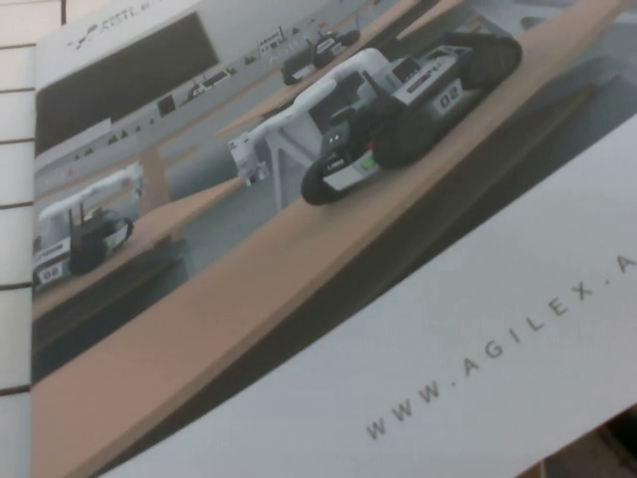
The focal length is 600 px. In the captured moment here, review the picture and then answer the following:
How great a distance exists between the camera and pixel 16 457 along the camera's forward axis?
15.2 cm
